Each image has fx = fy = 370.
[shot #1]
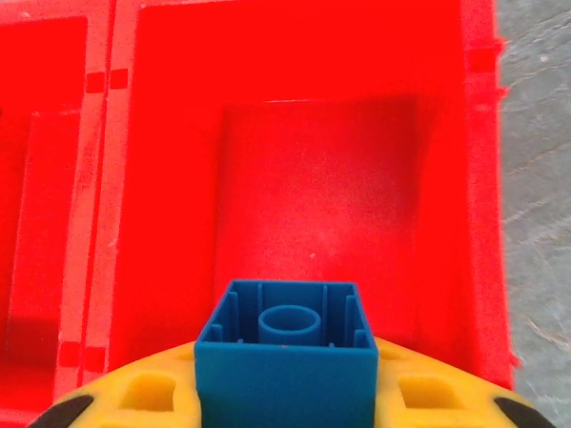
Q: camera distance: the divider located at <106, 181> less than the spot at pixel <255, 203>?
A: yes
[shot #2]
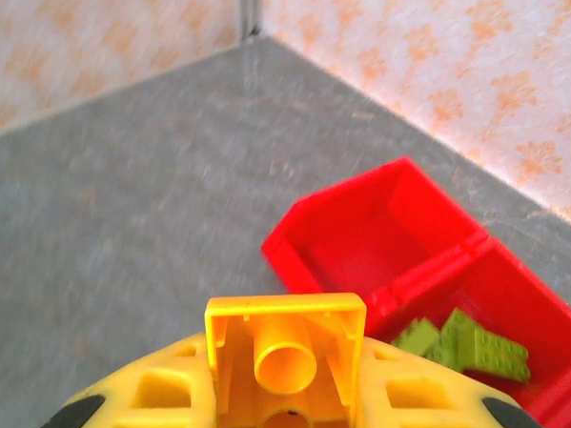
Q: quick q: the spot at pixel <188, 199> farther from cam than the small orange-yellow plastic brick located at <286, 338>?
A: yes
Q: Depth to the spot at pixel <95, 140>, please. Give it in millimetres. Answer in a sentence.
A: Relative to the camera, the spot at pixel <95, 140> sits at a depth of 499 mm.
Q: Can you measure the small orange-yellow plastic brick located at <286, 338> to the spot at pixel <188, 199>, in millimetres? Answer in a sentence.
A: The small orange-yellow plastic brick located at <286, 338> and the spot at pixel <188, 199> are 393 mm apart.
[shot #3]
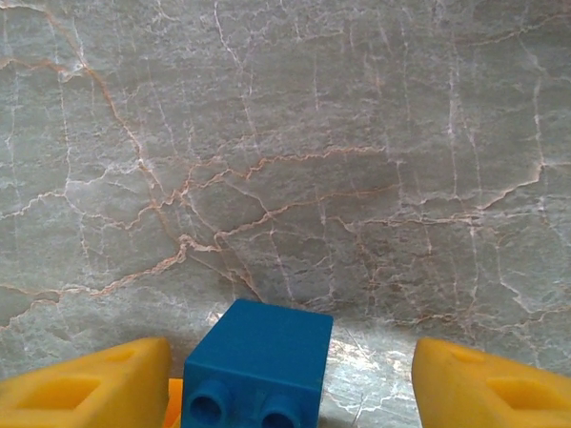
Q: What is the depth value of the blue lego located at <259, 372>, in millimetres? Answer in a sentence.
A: The photo places the blue lego located at <259, 372> at a depth of 82 mm.
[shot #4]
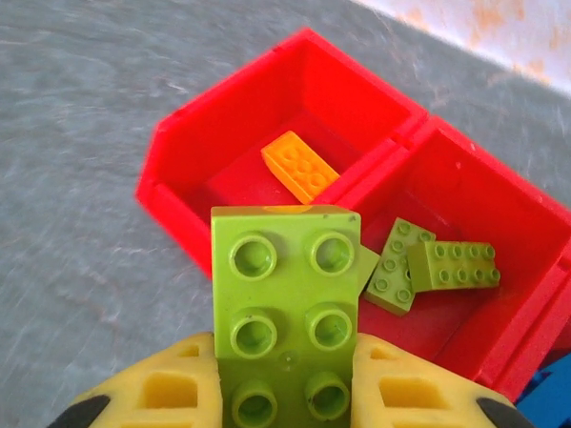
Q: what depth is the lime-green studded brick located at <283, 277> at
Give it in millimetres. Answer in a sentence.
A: The camera is separated from the lime-green studded brick located at <283, 277> by 77 mm.
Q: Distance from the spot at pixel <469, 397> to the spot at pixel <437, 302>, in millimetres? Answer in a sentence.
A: The distance separating the spot at pixel <437, 302> and the spot at pixel <469, 397> is roughly 222 mm.
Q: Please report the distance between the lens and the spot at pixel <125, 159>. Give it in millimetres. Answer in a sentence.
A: Seen from the camera, the spot at pixel <125, 159> lies at a depth of 327 mm.
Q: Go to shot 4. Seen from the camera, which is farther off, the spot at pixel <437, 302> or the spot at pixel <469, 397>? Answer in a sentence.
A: From the camera's viewpoint, the farther of the spot at pixel <437, 302> and the spot at pixel <469, 397> is the spot at pixel <437, 302>.
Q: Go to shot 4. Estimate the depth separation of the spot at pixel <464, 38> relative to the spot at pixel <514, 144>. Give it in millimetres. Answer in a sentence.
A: The camera's distance to the spot at pixel <464, 38> is greater than its distance to the spot at pixel <514, 144> by 69 mm.
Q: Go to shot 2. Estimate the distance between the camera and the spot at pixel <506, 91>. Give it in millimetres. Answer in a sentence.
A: The scene depth at the spot at pixel <506, 91> is 469 mm.
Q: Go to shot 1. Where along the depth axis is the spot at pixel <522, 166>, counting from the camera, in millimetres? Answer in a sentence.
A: The camera is separated from the spot at pixel <522, 166> by 169 mm.
